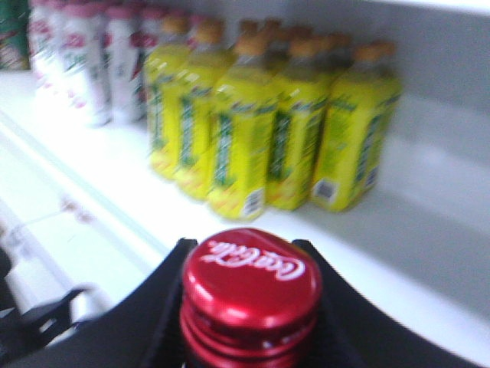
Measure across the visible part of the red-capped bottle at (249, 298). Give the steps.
Actual size ≈ 2.6 cm
Edge pixels: (183, 298), (319, 298)
Size in pixels = 319 - 183 = 136 px
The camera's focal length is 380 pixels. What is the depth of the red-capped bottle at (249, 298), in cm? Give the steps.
Distance from the camera = focal length · actual size / size in pixels = 380 · 2.6 / 136 = 7.3 cm
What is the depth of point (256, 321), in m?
0.06
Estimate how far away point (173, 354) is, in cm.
6.0
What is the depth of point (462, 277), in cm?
42.2
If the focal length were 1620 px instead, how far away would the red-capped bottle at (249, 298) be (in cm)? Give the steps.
Distance from the camera = focal length · actual size / size in pixels = 1620 · 2.6 / 136 = 31.0 cm
